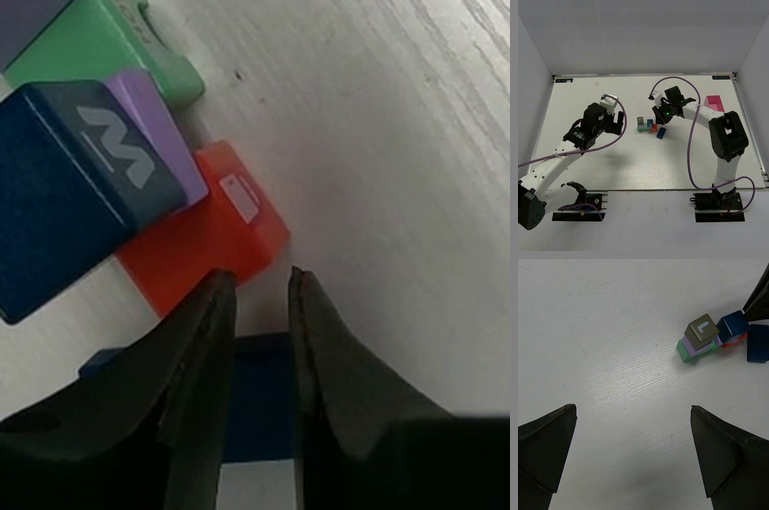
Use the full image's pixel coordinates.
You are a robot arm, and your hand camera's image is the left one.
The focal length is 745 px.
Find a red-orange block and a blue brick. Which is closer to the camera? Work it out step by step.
Red-orange block: at (201, 243), depth ≈ 16.2 cm
Blue brick: at (255, 404), depth ≈ 18.4 cm
Depths: 16.2 < 18.4
Answer: red-orange block
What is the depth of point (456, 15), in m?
0.173
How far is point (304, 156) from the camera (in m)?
0.185
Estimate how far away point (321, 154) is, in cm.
18.4
